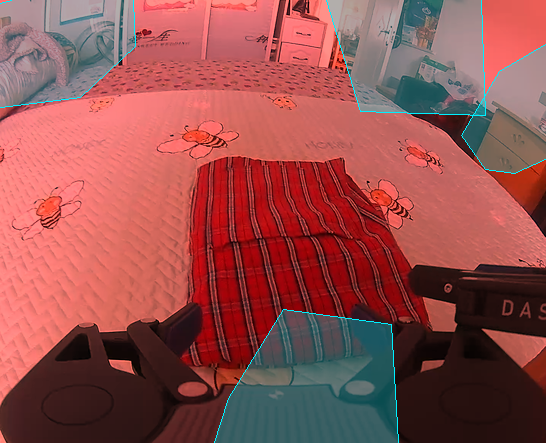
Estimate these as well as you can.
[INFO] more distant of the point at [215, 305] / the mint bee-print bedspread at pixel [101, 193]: The mint bee-print bedspread at pixel [101, 193]
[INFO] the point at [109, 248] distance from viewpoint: 30 cm
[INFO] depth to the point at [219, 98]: 76 cm
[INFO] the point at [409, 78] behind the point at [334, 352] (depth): 130 cm
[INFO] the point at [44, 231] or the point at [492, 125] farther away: The point at [492, 125]
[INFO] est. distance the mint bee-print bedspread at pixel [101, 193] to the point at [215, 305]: 28 cm
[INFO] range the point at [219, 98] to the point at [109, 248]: 60 cm
